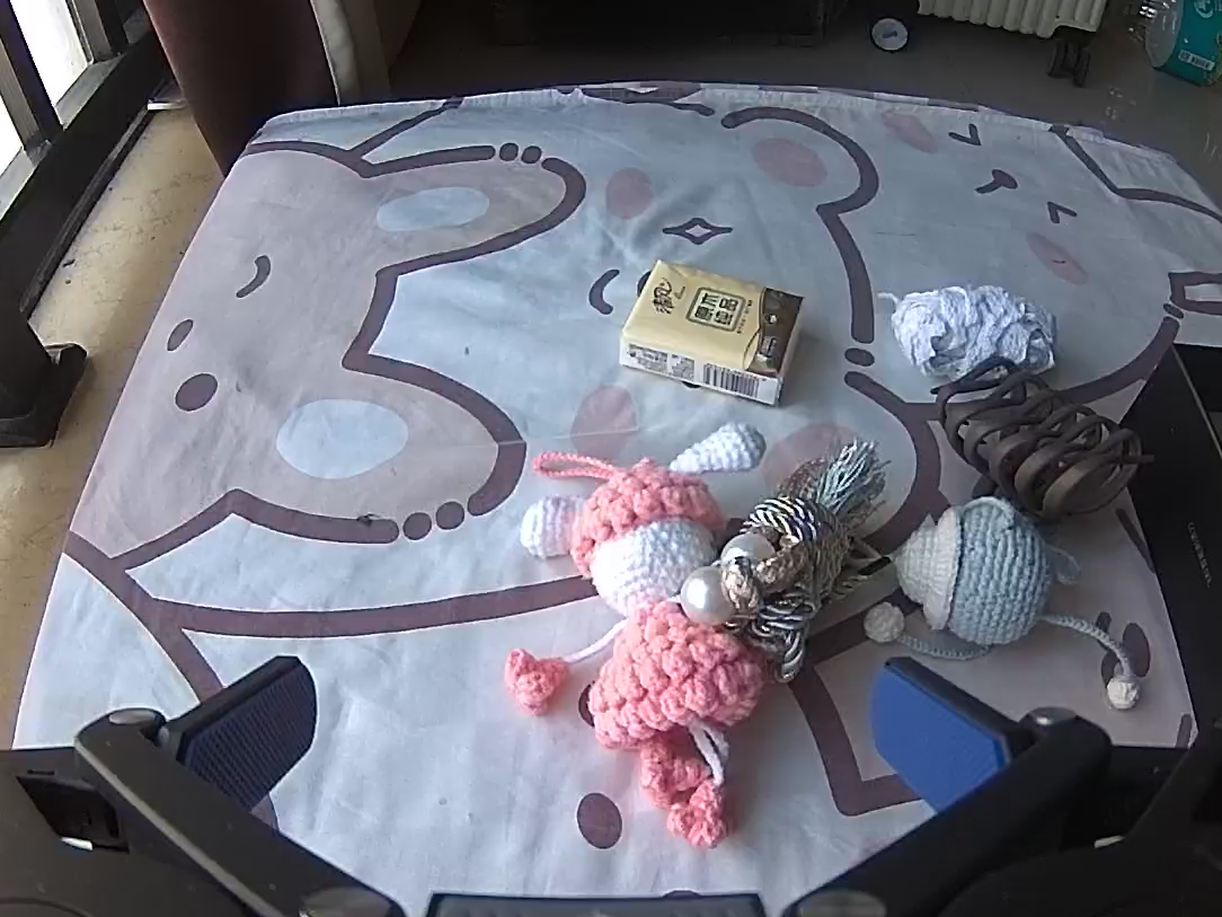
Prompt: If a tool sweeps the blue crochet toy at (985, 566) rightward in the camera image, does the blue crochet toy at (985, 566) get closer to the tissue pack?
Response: No.

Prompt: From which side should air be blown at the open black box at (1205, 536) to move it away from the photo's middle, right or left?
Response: Left.

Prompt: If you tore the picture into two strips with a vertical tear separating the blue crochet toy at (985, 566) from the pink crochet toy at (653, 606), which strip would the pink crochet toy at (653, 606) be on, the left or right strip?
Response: Left.

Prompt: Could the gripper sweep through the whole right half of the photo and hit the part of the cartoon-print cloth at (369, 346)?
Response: No.

